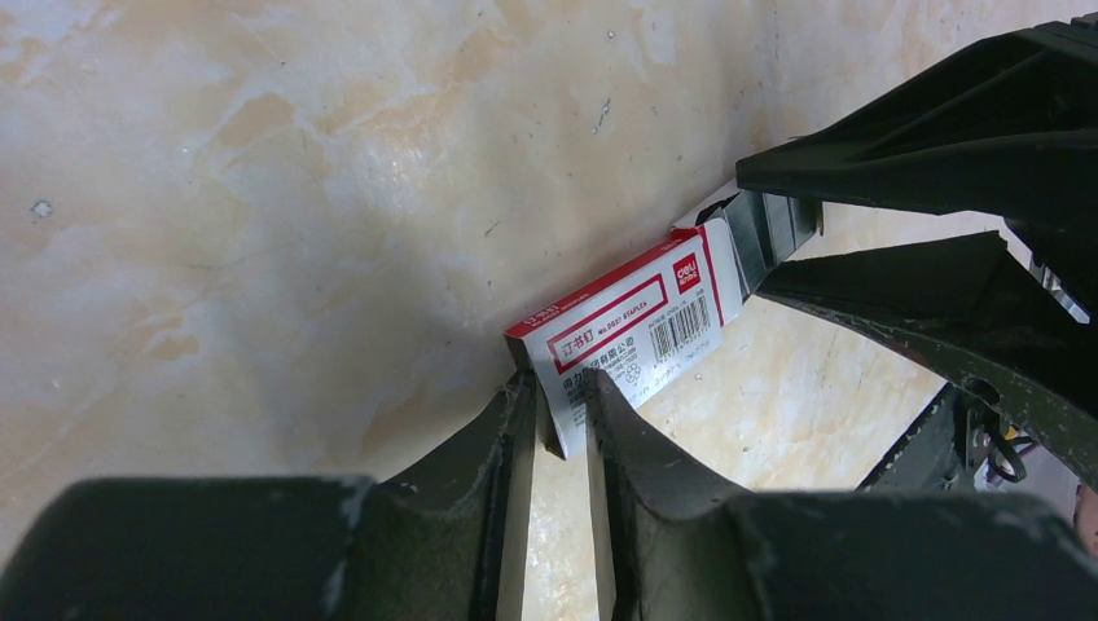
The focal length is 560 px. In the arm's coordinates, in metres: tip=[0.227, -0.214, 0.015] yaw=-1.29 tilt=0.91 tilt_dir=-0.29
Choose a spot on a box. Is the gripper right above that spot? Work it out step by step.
Box: pixel (635, 326)
Spot straight below the gripper: (558, 382)
Offset right in the picture ~ 0.024 m
Offset up in the picture ~ 0.013 m
Picture right, in the arm's axes = (cos(yaw), sin(yaw)) = (cos(-1.29), sin(-1.29)) = (0.277, -0.961)
Picture up, in the arm's axes = (-sin(yaw), cos(yaw)) = (0.961, 0.277)
Move = offset right * picture right + offset up * picture up = 0.024 * (0.277, -0.961) + 0.013 * (0.961, 0.277) = (0.019, -0.019) m
New position = tip + move = (0.227, -0.214) + (0.019, -0.019) = (0.246, -0.233) m
Length of the move = sqrt(0.019**2 + (-0.019)**2) = 0.027 m
Lined up (within 0.02 m)? 0.027 >= 0.02, so no
